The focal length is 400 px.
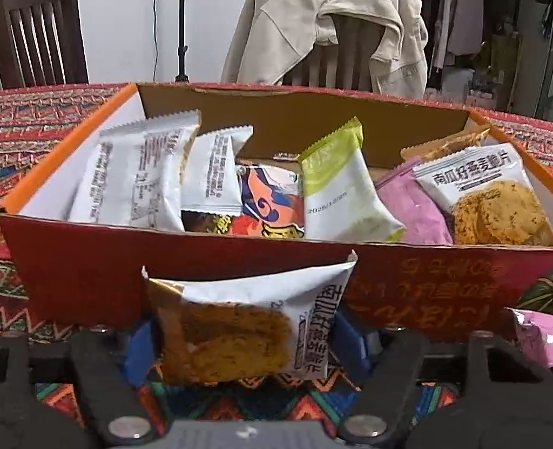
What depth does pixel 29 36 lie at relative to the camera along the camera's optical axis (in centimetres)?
72.5

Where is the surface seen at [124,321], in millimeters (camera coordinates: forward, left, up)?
(185, 74, -48)

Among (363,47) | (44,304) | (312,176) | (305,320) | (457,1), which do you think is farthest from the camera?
(457,1)

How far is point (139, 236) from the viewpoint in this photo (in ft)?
0.503

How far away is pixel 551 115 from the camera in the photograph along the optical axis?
84.51 inches

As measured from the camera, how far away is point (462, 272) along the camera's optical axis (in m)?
0.167

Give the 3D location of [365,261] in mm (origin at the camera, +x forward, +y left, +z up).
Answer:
(161, -36, -15)

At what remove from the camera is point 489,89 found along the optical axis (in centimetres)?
336.2

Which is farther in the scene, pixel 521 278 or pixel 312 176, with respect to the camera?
pixel 312 176

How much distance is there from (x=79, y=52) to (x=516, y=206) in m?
1.117

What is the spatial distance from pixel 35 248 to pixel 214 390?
0.343 ft

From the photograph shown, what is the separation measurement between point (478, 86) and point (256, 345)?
4001 mm

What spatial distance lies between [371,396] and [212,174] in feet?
0.487

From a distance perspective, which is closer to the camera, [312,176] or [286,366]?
[286,366]

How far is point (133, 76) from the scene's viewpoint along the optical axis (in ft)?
4.731

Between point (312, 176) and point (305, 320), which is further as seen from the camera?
point (312, 176)

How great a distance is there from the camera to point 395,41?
1.022m

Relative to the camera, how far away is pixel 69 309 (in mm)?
183

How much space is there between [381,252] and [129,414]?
119 mm

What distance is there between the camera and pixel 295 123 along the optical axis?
0.359 metres

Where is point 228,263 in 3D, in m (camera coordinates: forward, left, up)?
(0.159, 0.019, -0.016)

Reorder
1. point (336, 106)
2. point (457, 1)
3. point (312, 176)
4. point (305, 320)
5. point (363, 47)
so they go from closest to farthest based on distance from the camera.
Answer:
point (305, 320), point (312, 176), point (336, 106), point (363, 47), point (457, 1)

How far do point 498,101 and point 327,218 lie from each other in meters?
4.000
